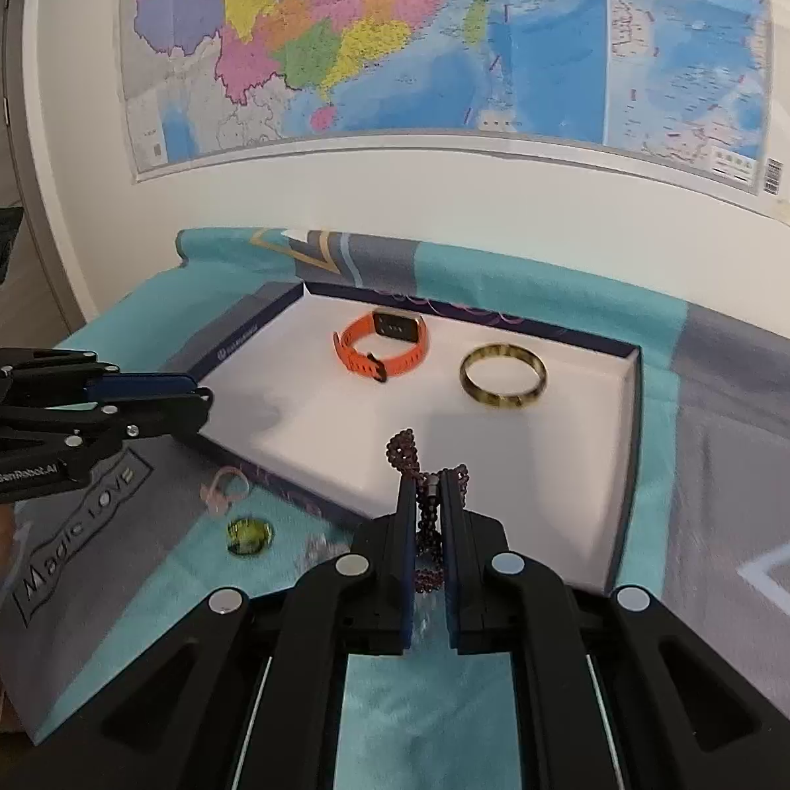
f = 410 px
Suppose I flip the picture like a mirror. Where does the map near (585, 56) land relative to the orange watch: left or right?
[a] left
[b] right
a
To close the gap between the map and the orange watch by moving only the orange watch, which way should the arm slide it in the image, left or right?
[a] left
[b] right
b
